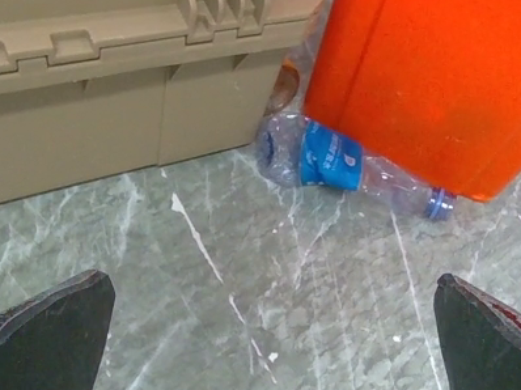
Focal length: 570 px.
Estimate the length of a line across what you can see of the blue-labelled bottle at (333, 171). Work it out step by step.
Real span ≈ 18.6 cm
Opposite edges: (260, 133), (421, 216)
Span in the image = √((421 - 260)² + (216 - 133)²) = 181 px
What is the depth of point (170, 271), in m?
0.473
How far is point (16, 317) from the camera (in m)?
0.106
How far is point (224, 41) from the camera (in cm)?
39.9
